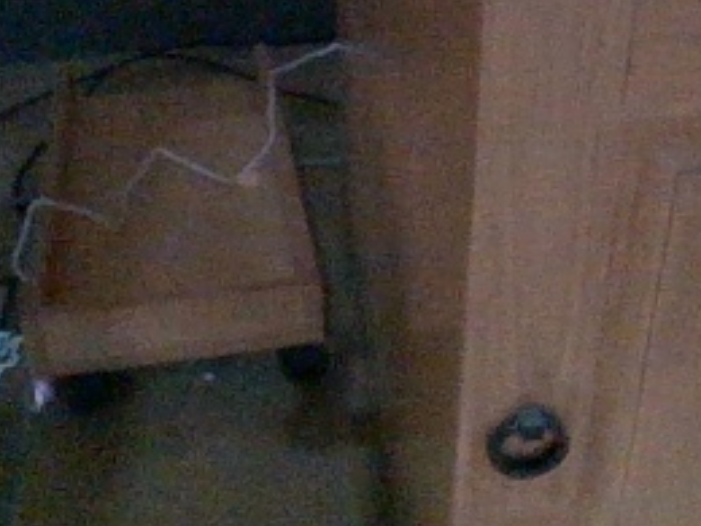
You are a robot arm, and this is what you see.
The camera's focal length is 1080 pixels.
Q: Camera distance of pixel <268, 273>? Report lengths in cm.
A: roughly 102.8cm
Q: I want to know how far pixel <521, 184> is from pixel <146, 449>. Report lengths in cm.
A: roughly 68.7cm
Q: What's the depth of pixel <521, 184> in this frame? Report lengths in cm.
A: roughly 43.9cm
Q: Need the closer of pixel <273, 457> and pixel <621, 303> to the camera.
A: pixel <621, 303>
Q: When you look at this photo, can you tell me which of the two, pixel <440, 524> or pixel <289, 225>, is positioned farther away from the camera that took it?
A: pixel <289, 225>
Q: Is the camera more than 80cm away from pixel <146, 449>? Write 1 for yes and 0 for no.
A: 1
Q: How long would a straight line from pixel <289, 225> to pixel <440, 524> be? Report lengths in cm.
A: roughly 52.1cm
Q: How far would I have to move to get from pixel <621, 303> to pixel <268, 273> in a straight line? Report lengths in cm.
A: roughly 57.6cm
